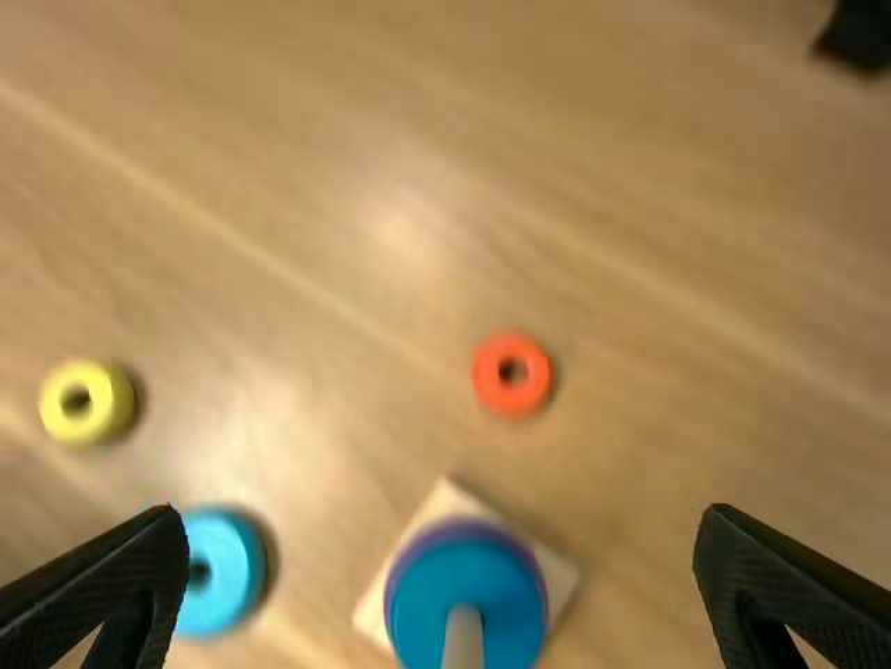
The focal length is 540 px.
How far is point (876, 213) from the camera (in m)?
0.32
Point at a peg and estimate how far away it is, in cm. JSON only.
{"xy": [462, 637], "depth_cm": 19.8}
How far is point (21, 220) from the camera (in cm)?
34.2
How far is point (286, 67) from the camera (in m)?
0.36
